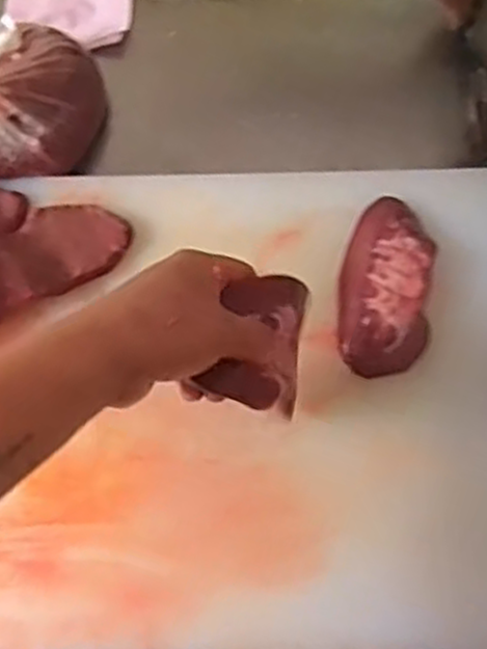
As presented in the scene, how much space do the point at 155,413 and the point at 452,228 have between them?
0.29m

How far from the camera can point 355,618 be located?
1.748 feet

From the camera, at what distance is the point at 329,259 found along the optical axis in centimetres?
65.3

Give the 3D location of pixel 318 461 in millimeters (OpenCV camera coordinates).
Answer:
(53, 98, 576)

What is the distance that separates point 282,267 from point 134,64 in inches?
11.81

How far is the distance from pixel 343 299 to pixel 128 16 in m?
0.40

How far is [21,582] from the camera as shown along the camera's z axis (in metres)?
0.53

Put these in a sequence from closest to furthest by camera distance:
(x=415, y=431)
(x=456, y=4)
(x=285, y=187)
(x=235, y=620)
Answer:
(x=235, y=620) → (x=415, y=431) → (x=285, y=187) → (x=456, y=4)

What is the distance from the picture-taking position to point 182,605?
0.53m

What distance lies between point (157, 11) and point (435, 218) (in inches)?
14.47

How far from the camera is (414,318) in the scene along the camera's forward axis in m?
0.62

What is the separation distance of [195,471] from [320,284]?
180 millimetres

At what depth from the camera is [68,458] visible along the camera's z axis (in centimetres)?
57.6

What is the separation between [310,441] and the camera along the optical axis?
1.911 ft

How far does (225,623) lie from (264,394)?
0.16 meters

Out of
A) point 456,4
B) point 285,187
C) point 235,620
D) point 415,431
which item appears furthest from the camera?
point 456,4

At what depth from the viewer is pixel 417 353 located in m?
0.61

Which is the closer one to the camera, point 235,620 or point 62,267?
point 235,620

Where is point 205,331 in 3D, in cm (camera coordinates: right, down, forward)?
(-2.1, 0.4, 43.4)

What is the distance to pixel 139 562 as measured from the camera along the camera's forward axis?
0.54 m

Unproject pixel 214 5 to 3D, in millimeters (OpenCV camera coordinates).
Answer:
(-30, -325, 849)

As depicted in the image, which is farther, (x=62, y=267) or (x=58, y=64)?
(x=58, y=64)

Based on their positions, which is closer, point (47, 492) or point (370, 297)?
point (47, 492)
